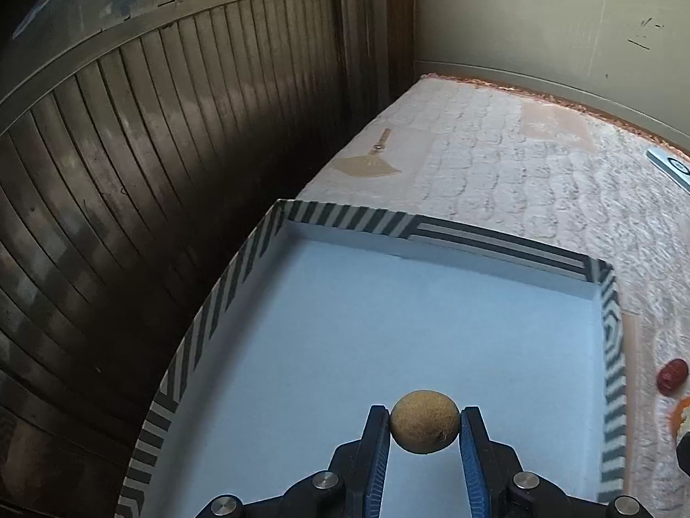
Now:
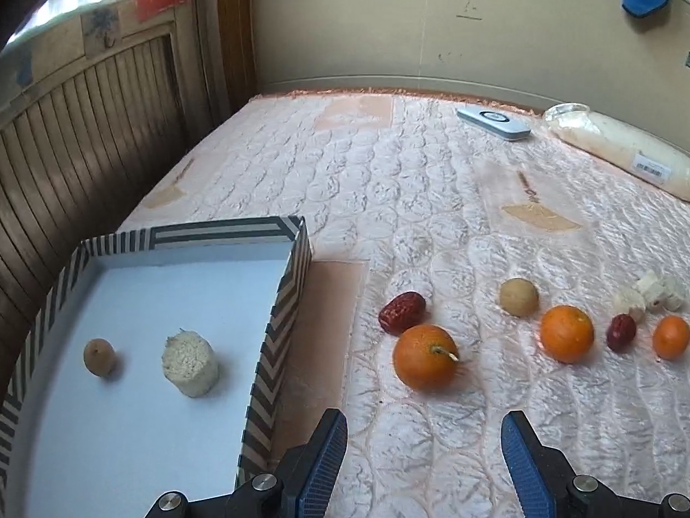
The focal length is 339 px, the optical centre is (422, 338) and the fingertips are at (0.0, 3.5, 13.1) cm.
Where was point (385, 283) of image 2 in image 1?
[652, 341]
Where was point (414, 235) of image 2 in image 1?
[662, 295]
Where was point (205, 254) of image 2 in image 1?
[477, 264]
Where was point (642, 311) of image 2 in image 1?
out of view
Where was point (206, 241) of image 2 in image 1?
[488, 251]
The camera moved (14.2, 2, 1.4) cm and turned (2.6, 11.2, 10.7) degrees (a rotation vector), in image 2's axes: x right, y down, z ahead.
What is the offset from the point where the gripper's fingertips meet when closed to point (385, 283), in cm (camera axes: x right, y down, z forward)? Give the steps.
Match in image 1: (652, 341)
Lens distortion: too large to triangulate
Depth by eye ≈ 21.2 cm
Right of the camera = (x - centre x) * depth / focal length = (385 - 422) * 21.2 / 339 = -2.3 cm
Down from the camera = (y - centre y) * depth / focal length = (283 - 338) * 21.2 / 339 = -3.4 cm
Offset = (right, down, depth) - fingertips = (-2.3, -3.4, 21.2) - (0.0, 3.5, 13.1) = (-2.3, -6.9, 8.1) cm
Would the fingertips close on that exact spot? no
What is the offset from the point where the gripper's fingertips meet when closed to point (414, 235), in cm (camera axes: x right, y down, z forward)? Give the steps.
Match in image 1: (662, 295)
Lens distortion: too large to triangulate
Depth by eye ≈ 24.0 cm
Right of the camera ≈ -0.6 cm
Down from the camera ≈ -7.5 cm
Offset = (right, down, depth) - fingertips = (-0.6, -7.5, 24.0) - (0.0, 3.5, 13.1) = (-0.6, -11.0, 10.9) cm
Would the fingertips close on that exact spot? no
